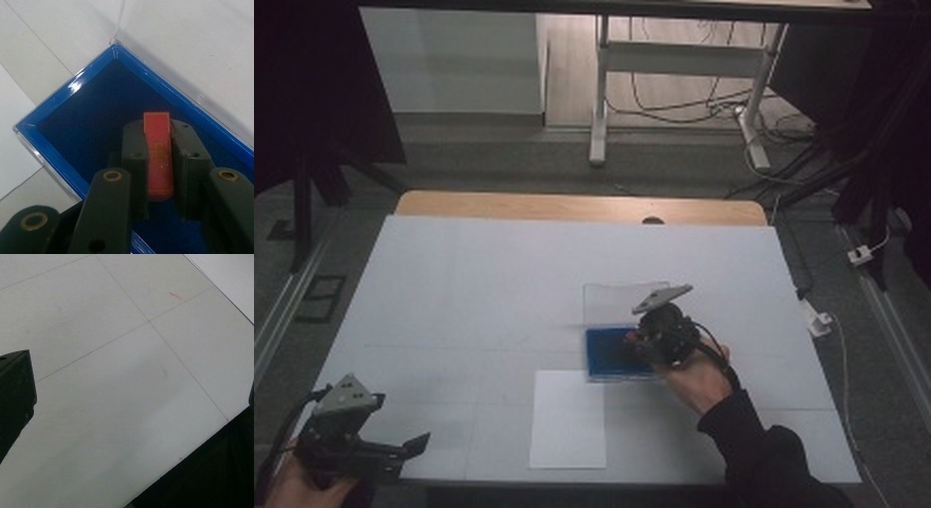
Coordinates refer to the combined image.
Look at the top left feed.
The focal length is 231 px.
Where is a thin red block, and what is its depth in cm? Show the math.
Pixel: (158, 154)
Opposite edges: (156, 113), (160, 200)
Size in pixels = sqrt((160 - 156)**2 + (200 - 113)**2) = 87 px
True size ~ 3.6 cm
Distance from the camera = focal length * true size / size in pixels = 231 * 3.6 / 87 = 9.6 cm
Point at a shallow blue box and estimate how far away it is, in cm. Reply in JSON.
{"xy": [86, 122], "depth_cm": 13.4}
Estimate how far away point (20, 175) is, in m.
0.139
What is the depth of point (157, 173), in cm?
8.9
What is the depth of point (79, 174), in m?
0.124
